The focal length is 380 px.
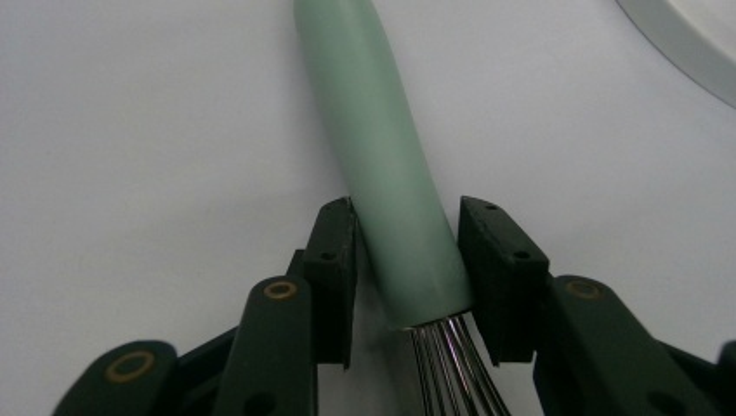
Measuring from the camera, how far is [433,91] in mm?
121

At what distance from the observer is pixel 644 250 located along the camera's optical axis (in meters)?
0.112

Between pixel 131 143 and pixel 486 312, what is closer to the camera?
pixel 486 312

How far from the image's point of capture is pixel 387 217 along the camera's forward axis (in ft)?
0.263

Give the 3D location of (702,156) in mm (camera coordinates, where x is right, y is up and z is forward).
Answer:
(106, 16, 119)

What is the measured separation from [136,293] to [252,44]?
84 millimetres

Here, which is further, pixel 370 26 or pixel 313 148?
pixel 313 148

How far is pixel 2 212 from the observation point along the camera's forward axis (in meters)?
0.109

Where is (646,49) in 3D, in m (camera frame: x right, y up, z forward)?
(0.094, 0.054, 0.126)

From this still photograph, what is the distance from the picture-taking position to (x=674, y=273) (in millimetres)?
111

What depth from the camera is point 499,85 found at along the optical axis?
0.399ft

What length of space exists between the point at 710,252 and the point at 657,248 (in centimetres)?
1.7

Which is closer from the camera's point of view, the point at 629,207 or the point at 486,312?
the point at 486,312

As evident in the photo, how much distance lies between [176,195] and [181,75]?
0.039 metres

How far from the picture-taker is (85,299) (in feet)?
0.345

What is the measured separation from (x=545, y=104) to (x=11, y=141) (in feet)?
0.545

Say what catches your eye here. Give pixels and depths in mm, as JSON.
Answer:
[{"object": "whisk", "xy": [382, 163], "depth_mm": 82}]

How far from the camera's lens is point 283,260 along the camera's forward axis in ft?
0.356
